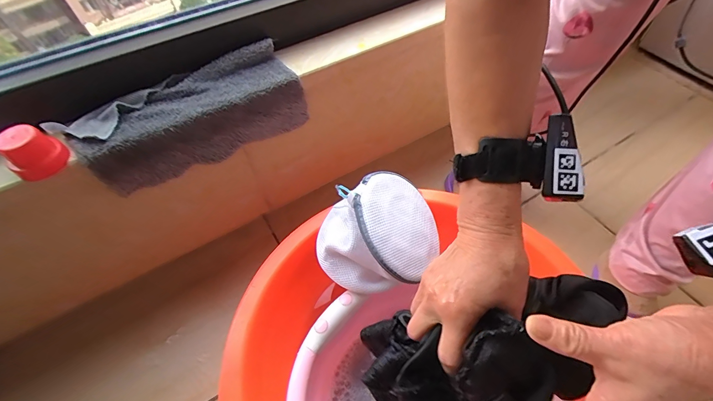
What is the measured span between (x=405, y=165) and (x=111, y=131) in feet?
1.893

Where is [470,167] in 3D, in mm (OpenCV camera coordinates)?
(95, -27, 284)

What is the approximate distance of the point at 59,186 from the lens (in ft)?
1.491

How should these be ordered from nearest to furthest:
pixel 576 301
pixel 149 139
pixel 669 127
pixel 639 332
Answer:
pixel 639 332 → pixel 576 301 → pixel 149 139 → pixel 669 127

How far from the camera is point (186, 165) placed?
1.748ft

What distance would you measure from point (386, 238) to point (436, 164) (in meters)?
0.405

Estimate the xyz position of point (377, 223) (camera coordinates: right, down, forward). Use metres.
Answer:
(0.028, 0.030, 0.454)

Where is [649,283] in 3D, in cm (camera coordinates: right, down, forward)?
(46.2, 13.1, 53.9)

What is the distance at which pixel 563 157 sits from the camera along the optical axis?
0.274 meters

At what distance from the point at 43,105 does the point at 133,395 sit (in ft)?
1.570

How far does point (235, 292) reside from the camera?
665 mm

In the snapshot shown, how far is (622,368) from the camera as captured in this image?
211mm

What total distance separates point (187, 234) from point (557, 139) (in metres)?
0.640

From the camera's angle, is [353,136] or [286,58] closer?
[286,58]

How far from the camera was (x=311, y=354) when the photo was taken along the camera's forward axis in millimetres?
453

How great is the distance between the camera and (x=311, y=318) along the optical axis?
0.602 metres

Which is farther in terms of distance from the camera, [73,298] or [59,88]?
[73,298]

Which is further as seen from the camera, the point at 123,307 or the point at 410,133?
the point at 410,133

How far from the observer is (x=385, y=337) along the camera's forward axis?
0.370 m

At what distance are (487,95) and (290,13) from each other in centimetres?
42.2

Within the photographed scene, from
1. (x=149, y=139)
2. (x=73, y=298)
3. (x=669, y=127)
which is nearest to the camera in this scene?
(x=149, y=139)

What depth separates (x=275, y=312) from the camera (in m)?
0.529

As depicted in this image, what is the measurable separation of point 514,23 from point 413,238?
0.302m
